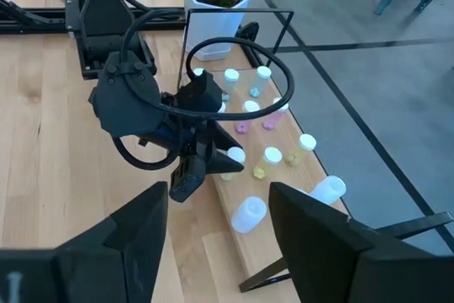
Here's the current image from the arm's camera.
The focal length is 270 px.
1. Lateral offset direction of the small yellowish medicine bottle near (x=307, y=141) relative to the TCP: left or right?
It's right for the small yellowish medicine bottle near (x=307, y=141).
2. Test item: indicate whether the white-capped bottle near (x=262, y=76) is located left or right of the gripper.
Right!
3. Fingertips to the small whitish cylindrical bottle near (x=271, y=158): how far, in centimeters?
roughly 30.8 cm
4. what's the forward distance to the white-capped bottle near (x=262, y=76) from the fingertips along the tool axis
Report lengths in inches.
The white-capped bottle near (x=262, y=76): 16.8 in.
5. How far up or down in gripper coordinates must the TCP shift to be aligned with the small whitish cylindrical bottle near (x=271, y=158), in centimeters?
In the gripper's frame, the vertical correction needed to align with the small whitish cylindrical bottle near (x=271, y=158) is 10.0 cm down.
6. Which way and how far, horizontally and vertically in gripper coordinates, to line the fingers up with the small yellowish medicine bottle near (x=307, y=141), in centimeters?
In the gripper's frame, pointing the fingers straight at the small yellowish medicine bottle near (x=307, y=141) calls for a shift of 17.2 cm right and 8.6 cm down.
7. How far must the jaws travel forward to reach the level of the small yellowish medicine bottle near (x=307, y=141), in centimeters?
30.6 cm or so.
